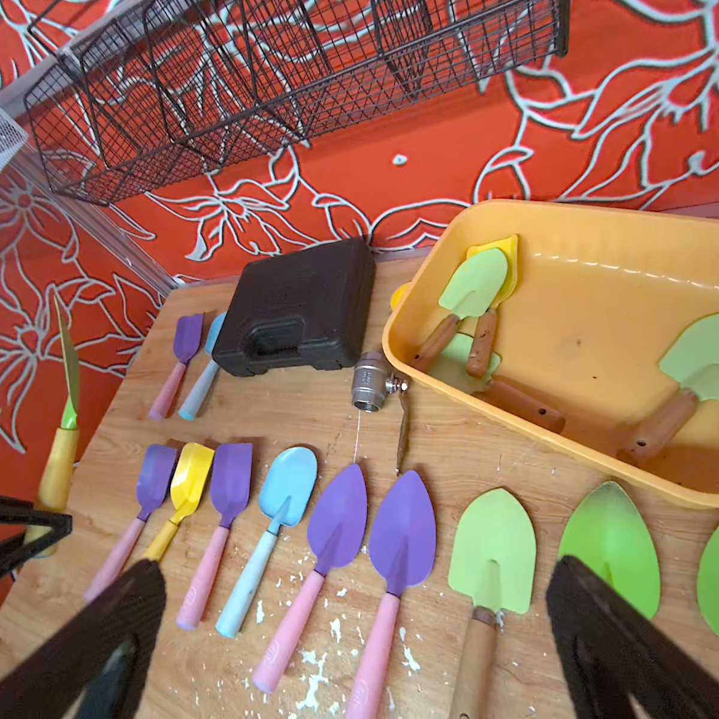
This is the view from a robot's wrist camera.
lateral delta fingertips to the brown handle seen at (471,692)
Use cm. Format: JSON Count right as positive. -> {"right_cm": 8.7}
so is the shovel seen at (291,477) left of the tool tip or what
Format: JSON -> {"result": true}
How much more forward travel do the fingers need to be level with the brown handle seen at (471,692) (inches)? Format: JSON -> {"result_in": 4.2}
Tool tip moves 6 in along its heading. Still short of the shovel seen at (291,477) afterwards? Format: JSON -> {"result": true}
